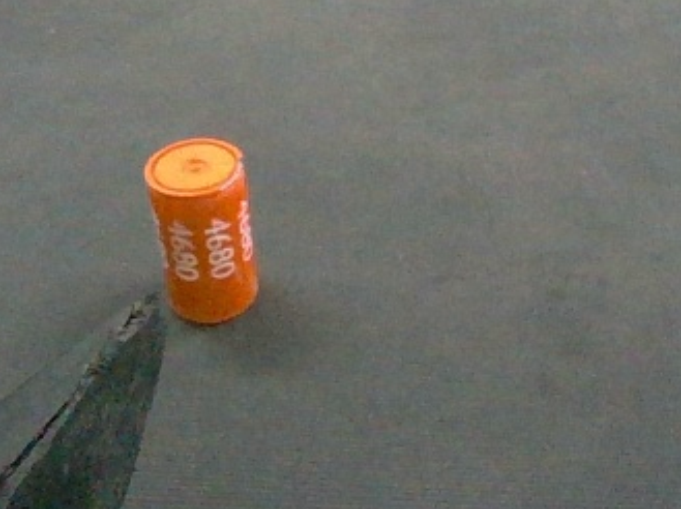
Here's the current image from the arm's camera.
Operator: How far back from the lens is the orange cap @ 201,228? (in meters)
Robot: It's roughly 0.378 m from the lens.
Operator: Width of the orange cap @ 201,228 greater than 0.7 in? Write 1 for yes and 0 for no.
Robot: 1
